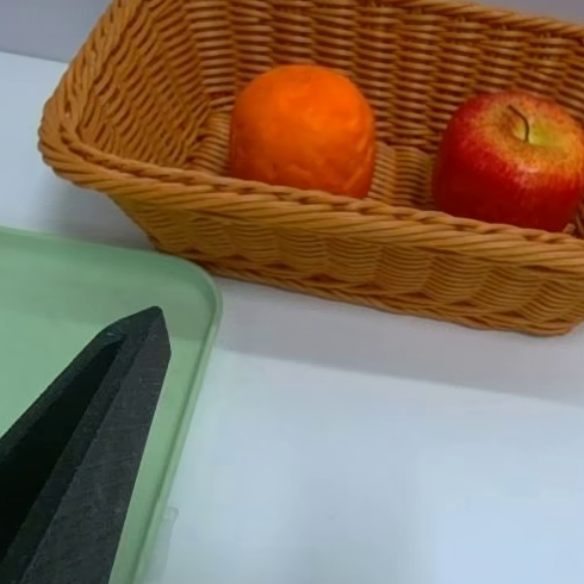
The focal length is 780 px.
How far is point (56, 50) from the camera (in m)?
0.48
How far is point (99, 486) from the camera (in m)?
0.09
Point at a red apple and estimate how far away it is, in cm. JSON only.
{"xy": [516, 155], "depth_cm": 36.3}
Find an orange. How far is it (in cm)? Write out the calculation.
Pixel: (299, 125)
Opposite edges: (233, 115), (373, 137)
Apparent size = sqrt((373 - 233)**2 + (137 - 115)**2) = 142 px
Real size ~ 6.7 cm
Depth = focal length * real size / apparent size = 780 * 6.7 / 142 = 36.8 cm
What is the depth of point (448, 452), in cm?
35.2
